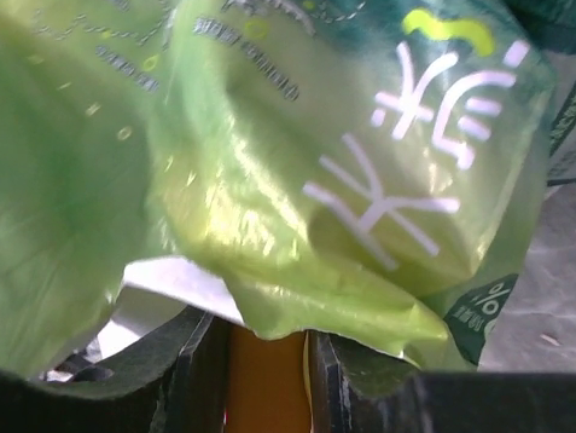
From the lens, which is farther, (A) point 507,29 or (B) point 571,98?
(B) point 571,98

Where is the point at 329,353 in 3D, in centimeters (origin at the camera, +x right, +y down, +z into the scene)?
(0.7, 2.5, 8.6)

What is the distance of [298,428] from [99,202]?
7.4 centimetres

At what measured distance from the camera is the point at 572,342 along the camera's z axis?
0.20 metres

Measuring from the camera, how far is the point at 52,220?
4.57 inches

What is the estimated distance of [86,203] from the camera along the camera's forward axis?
0.12m

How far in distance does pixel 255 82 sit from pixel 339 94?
0.068ft

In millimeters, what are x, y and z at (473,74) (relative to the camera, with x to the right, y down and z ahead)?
(42, -32, 107)

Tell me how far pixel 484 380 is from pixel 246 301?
0.244 ft

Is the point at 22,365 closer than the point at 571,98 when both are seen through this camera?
Yes

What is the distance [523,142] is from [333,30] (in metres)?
0.05

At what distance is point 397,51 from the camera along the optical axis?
0.12 m

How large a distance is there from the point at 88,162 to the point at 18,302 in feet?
0.13

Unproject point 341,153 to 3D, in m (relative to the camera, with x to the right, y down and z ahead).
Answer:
(0.012, -0.015, 0.112)

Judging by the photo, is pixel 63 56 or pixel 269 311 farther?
pixel 63 56

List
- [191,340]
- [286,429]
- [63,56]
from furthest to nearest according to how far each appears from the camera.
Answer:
[63,56] > [286,429] > [191,340]

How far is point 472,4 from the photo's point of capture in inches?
4.20

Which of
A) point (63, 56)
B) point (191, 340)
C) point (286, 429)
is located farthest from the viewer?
point (63, 56)

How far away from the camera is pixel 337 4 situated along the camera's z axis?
12.4 centimetres

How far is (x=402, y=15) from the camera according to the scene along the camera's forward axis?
0.12 metres

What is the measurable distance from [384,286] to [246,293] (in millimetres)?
30

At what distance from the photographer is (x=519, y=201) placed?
11.1 cm

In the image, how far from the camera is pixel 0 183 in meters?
0.12
